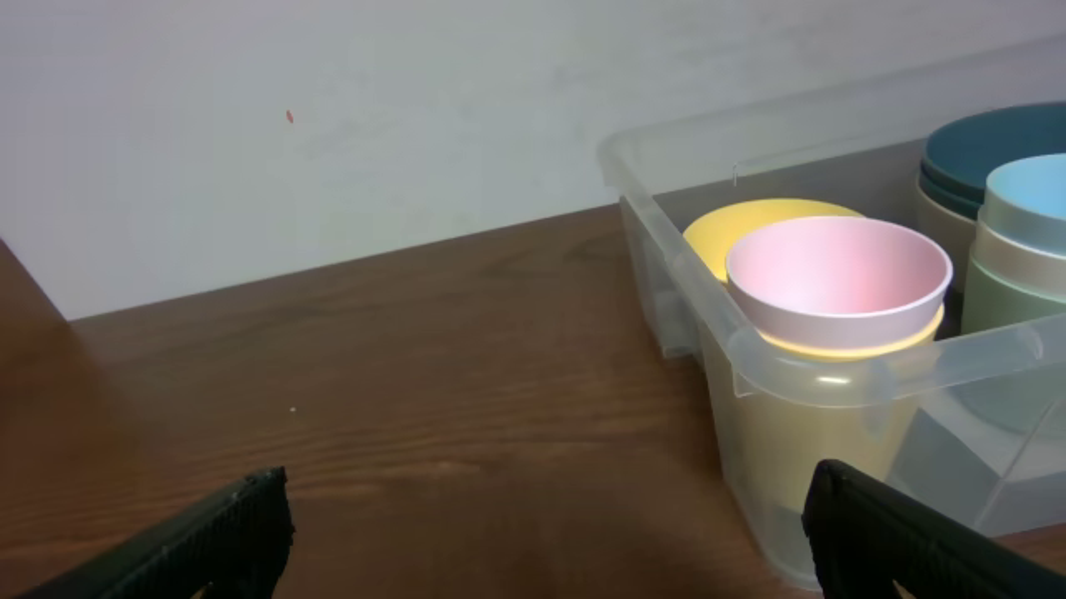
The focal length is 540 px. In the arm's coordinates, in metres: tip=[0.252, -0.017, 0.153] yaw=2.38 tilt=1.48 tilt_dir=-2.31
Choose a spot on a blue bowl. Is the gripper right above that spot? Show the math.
Blue bowl: at (993, 138)
Spot straight below the gripper: below the picture
Gap right in the picture: about 0.287 m
Gap up in the picture: about 0.287 m
Picture right, in the arm's axes = (cos(yaw), sin(yaw)) = (cos(2.38), sin(2.38)) = (-0.724, 0.690)
Picture up, in the arm's axes = (-sin(yaw), cos(yaw)) = (-0.690, -0.724)
Move = gap right * picture right + gap up * picture up = 0.287 * (-0.724, 0.690) + 0.287 * (-0.690, -0.724) = (-0.406, -0.010) m
Goal = tip + move = (0.252, -0.017) + (-0.406, -0.010) = (-0.154, -0.027) m
Distance to move = sqrt((-0.406)^2 + (-0.010)^2) = 0.406 m
Lined up (within 0.02 m)? 0.406 >= 0.02, so no
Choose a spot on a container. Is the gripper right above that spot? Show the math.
Container: at (823, 143)
Spot straight below the gripper: below the picture
Gap right in the picture: about 0.193 m
Gap up in the picture: about 0.317 m
Picture right, in the arm's axes = (cos(yaw), sin(yaw)) = (cos(2.38), sin(2.38)) = (-0.724, 0.690)
Picture up, in the arm's axes = (-sin(yaw), cos(yaw)) = (-0.690, -0.724)
Move = gap right * picture right + gap up * picture up = 0.193 * (-0.724, 0.690) + 0.317 * (-0.690, -0.724) = (-0.358, -0.096) m
Goal = tip + move = (0.252, -0.017) + (-0.358, -0.096) = (-0.106, -0.113) m
Distance to move = sqrt((-0.358)^2 + (-0.096)^2) = 0.371 m
Lined up (within 0.02 m)? 0.371 >= 0.02, so no
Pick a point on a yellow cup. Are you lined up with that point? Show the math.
Yellow cup: at (723, 225)
Spot straight below the gripper: below the picture
Gap right in the picture: about 0.118 m
Gap up in the picture: about 0.299 m
Picture right, in the arm's axes = (cos(yaw), sin(yaw)) = (cos(2.38), sin(2.38)) = (-0.724, 0.690)
Picture up, in the arm's axes = (-sin(yaw), cos(yaw)) = (-0.690, -0.724)
Move = gap right * picture right + gap up * picture up = 0.118 * (-0.724, 0.690) + 0.299 * (-0.690, -0.724) = (-0.292, -0.135) m
Goal = tip + move = (0.252, -0.017) + (-0.292, -0.135) = (-0.040, -0.152) m
Distance to move = sqrt((-0.292)^2 + (-0.135)^2) = 0.322 m
Lined up (within 0.02 m)? 0.322 >= 0.02, so no
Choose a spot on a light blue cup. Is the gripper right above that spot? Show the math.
Light blue cup: at (1026, 182)
Spot straight below the gripper: below the picture
Gap right in the picture: about 0.219 m
Gap up in the picture: about 0.174 m
Picture right, in the arm's axes = (cos(yaw), sin(yaw)) = (cos(2.38), sin(2.38)) = (-0.724, 0.690)
Picture up, in the arm's axes = (-sin(yaw), cos(yaw)) = (-0.690, -0.724)
Move = gap right * picture right + gap up * picture up = 0.219 * (-0.724, 0.690) + 0.174 * (-0.690, -0.724) = (-0.279, 0.025) m
Goal = tip + move = (0.252, -0.017) + (-0.279, 0.025) = (-0.027, 0.008) m
Distance to move = sqrt((-0.279)^2 + 0.025^2) = 0.280 m
Lined up (within 0.02 m)? 0.280 >= 0.02, so no
